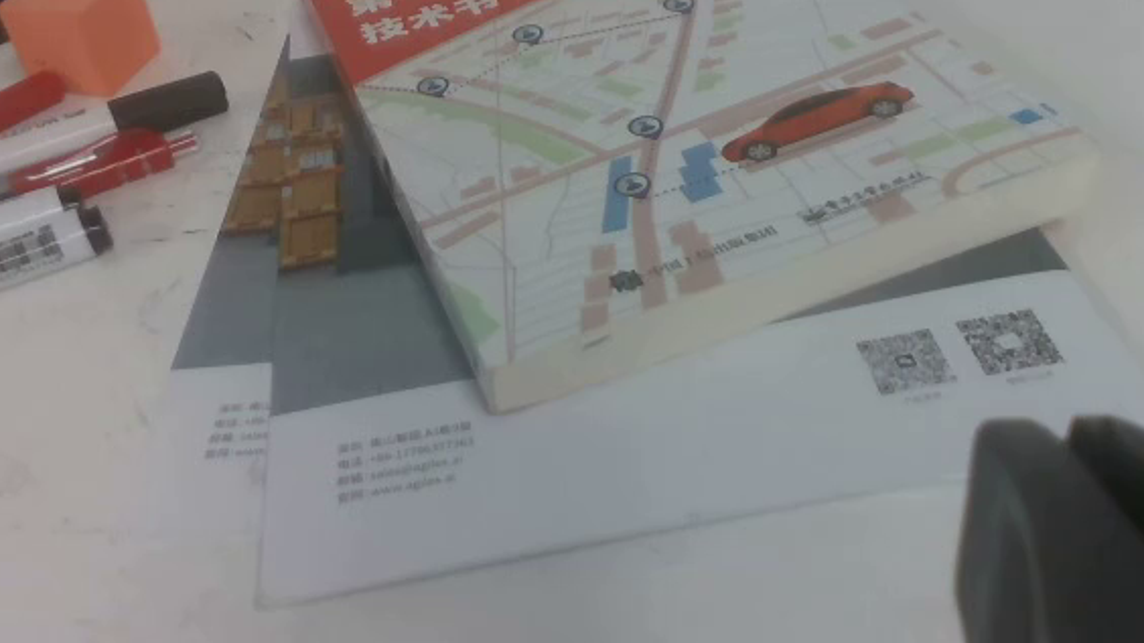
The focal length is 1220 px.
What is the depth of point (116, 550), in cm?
28.8
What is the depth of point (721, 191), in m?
0.331
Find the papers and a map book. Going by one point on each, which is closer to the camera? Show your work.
Papers: at (684, 433), depth ≈ 29.5 cm
Map book: at (684, 130), depth ≈ 35.5 cm
Comparison: 29.5 < 35.5
Closer: papers
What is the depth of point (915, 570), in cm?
25.9
